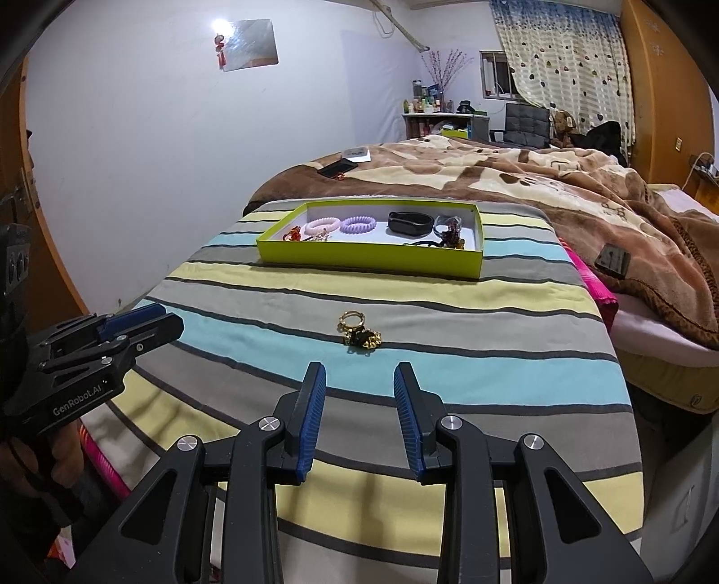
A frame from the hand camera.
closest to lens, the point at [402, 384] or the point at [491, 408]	point at [402, 384]
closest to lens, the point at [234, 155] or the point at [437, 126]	point at [234, 155]
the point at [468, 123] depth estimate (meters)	1.98
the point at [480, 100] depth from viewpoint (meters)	1.97
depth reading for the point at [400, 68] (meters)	1.94
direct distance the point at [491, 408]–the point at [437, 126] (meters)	2.76
